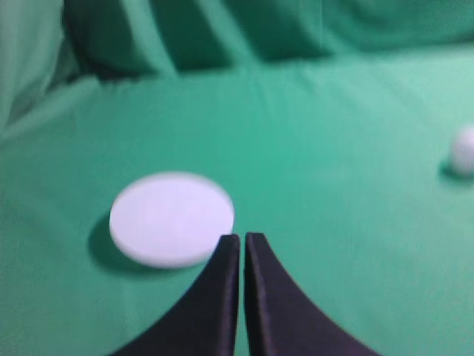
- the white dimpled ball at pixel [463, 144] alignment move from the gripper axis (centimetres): 24 to the right; 5 down
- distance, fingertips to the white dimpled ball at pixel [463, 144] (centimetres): 38
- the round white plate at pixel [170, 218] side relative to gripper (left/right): left
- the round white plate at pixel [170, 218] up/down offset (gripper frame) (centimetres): 10 down
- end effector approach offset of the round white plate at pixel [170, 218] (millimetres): 208
